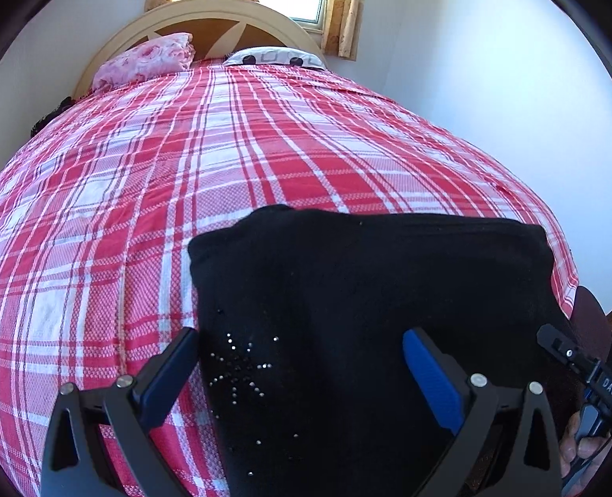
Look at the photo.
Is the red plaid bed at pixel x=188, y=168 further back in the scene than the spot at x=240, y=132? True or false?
false
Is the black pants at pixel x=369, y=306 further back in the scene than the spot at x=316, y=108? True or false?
false
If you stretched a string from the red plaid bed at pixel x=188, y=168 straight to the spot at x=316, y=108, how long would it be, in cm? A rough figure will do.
It comes to 35 centimetres.
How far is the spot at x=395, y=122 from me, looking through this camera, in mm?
That's 517 millimetres.
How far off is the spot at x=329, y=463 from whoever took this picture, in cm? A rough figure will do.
It's about 7 centimetres away.
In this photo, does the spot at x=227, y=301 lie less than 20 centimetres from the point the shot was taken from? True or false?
true
